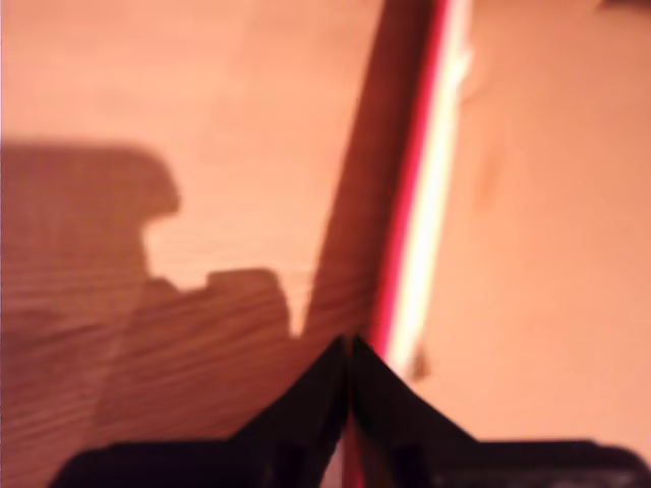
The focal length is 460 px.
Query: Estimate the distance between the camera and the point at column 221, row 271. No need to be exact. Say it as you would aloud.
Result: Twenty centimetres.
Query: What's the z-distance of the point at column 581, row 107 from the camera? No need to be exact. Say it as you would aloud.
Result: Thirty-two centimetres.
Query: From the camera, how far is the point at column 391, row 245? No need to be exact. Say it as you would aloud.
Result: Twenty-three centimetres.
